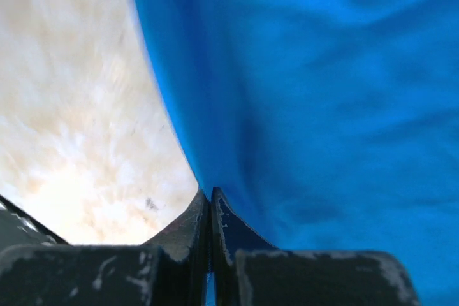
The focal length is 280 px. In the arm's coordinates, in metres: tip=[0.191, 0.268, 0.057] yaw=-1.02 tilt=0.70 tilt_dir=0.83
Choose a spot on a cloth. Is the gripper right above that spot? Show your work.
Cloth: pixel (326, 92)
Where the gripper would land: (224, 174)
Offset right in the image ~ 0.060 m
Offset up in the image ~ 0.054 m
Image right, in the arm's axes = (cos(yaw), sin(yaw)) = (cos(-1.02), sin(-1.02)) = (0.523, -0.852)
Image up, in the arm's axes = (-sin(yaw), cos(yaw)) = (0.852, 0.523)
Move = offset right * image right + offset up * image up = 0.060 * (0.523, -0.852) + 0.054 * (0.852, 0.523) = (0.077, -0.023) m
Target = tip + move = (0.191, 0.268) + (0.077, -0.023) = (0.268, 0.245) m
Length of the move = sqrt(0.077**2 + (-0.023)**2) = 0.080 m
Lined up (within 0.02 m)? 0.080 >= 0.02, so no
